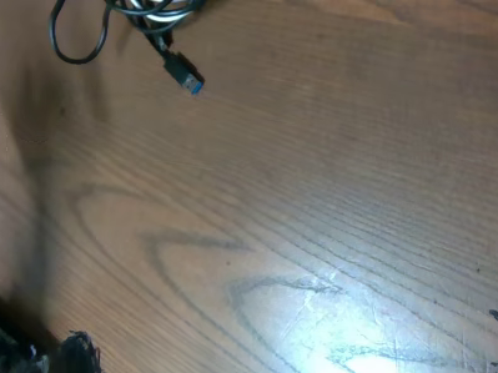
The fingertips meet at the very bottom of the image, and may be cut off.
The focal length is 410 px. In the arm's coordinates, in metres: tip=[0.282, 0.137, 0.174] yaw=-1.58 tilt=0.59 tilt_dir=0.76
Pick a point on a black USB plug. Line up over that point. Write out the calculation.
Black USB plug: at (177, 66)
Going straight down, the gripper lands at: (415, 272)
Offset right in the picture ≈ -0.186 m
Offset up in the picture ≈ 0.158 m
Picture right, in the arm's axes = (cos(yaw), sin(yaw)) = (cos(-1.58), sin(-1.58)) = (-0.009, -1.000)
Picture up, in the arm's axes = (-sin(yaw), cos(yaw)) = (1.000, -0.009)
Move = offset right · picture right + offset up · picture up = -0.186 · (-0.009, -1.000) + 0.158 · (1.000, -0.009) = (0.160, 0.185) m
Target = tip + move = (0.282, 0.137) + (0.160, 0.185) = (0.442, 0.322) m
Distance to move = √(0.160² + 0.185²) = 0.245 m
Lined up to begin with (within 0.02 m)? 0.245 ≥ 0.02, so no
